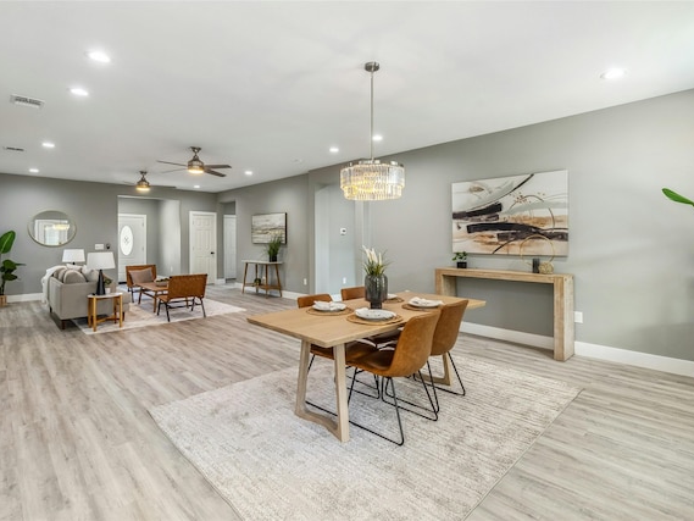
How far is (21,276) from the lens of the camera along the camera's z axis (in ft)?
25.5

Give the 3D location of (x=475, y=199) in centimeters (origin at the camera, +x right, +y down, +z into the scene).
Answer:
(167, -79, 468)

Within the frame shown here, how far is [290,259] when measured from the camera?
7959 mm

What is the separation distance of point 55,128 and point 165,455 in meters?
4.22

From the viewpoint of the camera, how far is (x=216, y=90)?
3.30 metres

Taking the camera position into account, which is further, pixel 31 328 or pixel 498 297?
pixel 31 328

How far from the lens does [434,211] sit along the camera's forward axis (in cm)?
515

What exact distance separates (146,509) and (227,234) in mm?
9740

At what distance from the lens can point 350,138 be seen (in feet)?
16.0

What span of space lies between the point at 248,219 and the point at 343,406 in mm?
7538

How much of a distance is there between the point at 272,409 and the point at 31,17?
2.95 meters

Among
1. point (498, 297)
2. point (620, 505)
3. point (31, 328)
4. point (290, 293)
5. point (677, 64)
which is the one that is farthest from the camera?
point (290, 293)

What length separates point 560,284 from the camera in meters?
3.72

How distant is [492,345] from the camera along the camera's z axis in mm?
4316

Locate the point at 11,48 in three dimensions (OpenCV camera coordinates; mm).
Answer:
(-2304, -1462, 2588)

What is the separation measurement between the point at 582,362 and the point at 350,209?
5.23 metres

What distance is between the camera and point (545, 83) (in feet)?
10.1

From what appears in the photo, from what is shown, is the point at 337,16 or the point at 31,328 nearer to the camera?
the point at 337,16

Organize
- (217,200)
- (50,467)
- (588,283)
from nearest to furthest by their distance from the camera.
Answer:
(50,467), (588,283), (217,200)

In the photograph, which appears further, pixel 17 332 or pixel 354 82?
pixel 17 332

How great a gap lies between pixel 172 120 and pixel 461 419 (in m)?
4.13

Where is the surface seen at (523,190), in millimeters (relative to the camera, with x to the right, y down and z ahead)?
(2096, -822, 4241)

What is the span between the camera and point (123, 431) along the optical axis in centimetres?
250
